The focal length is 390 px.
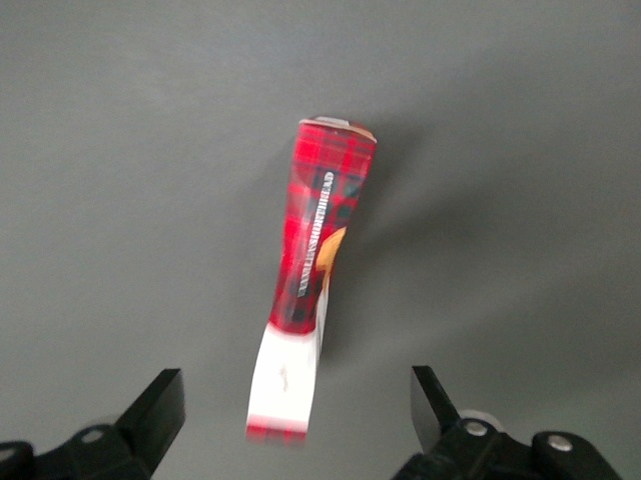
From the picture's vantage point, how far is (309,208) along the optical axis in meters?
0.218

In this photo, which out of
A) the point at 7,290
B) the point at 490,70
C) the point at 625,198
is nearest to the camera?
the point at 490,70

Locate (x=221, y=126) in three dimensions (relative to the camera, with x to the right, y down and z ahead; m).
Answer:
(-0.076, -0.089, 0.290)

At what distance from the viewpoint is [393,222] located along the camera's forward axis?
0.316 m

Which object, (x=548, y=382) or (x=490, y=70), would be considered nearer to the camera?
(x=490, y=70)

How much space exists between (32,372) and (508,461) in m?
0.424

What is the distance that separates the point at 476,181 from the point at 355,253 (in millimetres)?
112

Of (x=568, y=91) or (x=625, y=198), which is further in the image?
(x=625, y=198)

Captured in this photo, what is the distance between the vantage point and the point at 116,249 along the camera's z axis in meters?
0.323

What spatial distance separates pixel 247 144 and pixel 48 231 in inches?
7.20

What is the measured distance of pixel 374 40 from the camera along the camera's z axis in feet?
0.891

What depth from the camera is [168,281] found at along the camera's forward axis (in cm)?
33.3

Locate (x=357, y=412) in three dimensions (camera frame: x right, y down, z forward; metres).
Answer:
(0.033, 0.166, 0.383)

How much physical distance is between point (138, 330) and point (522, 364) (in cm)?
35.8

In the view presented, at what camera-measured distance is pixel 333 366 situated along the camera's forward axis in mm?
364

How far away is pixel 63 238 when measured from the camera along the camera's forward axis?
1.050 feet

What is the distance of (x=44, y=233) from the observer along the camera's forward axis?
0.318m

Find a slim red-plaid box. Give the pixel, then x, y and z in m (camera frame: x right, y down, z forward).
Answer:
(318, 250), at (-0.003, 0.003, 0.226)
